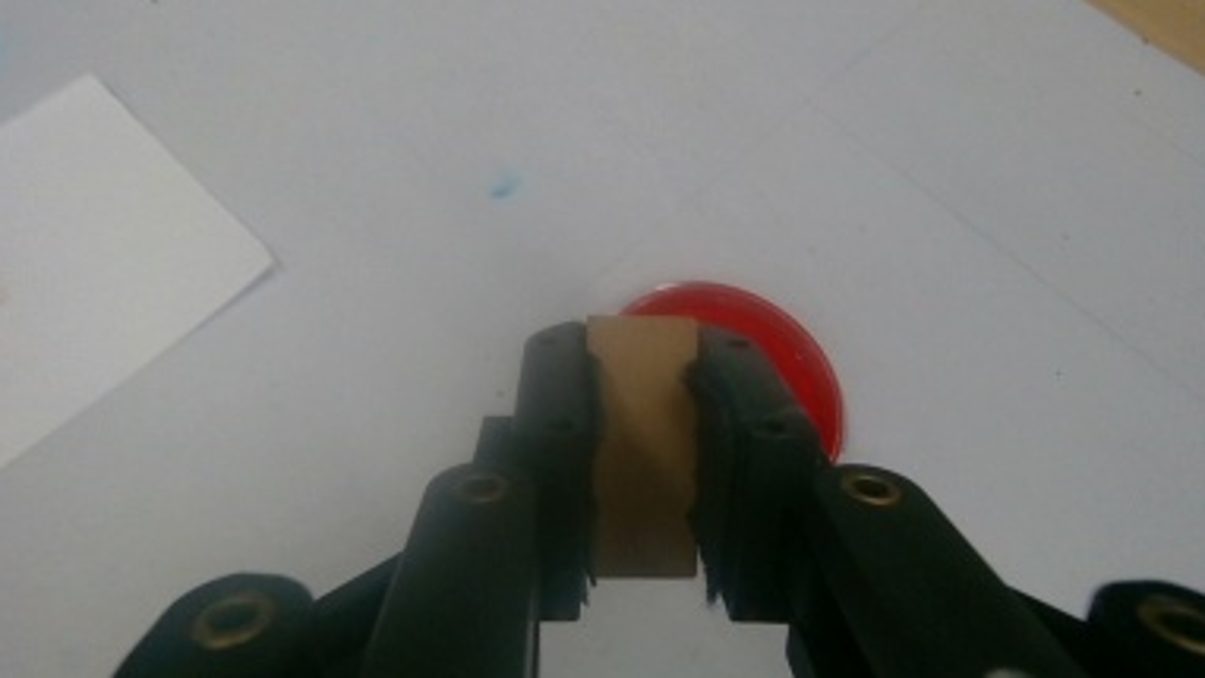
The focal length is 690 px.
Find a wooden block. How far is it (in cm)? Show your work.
Pixel: (641, 458)
Edges: (645, 316), (645, 575)
Apparent size = 575 − 316 = 259 px
Real size ≈ 3.8 cm
Distance = focal length × real size / apparent size = 690 × 3.8 / 259 = 10.1 cm
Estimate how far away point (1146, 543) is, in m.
0.209
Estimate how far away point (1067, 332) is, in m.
0.236
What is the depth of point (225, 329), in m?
0.205
